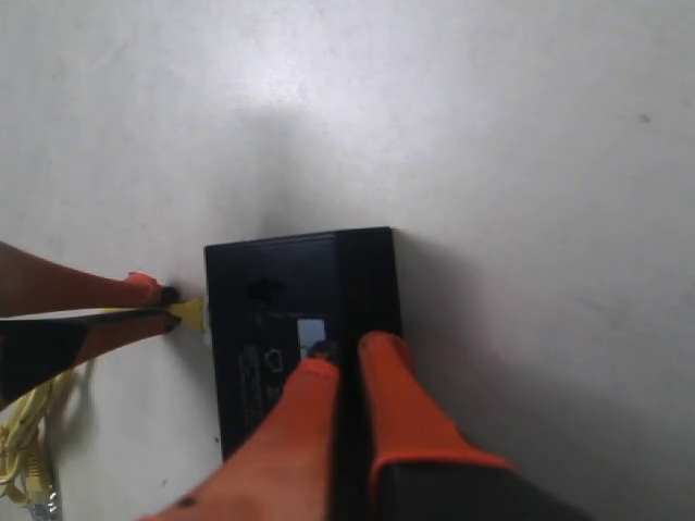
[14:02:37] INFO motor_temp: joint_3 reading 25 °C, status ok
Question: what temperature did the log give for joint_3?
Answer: joint_3 was at 25 °C.

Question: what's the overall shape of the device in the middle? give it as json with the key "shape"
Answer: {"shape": "rectangular"}

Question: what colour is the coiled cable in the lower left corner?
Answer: the coiled cable is yellow.

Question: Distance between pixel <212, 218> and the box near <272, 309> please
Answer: 7.3 cm

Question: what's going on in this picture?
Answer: orange-tipped gripper fingers are around a black box on a pale surface, while another pair on the left holds a yellow plug against its side.

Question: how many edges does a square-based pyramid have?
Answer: a square-based pyramid has eight edges.

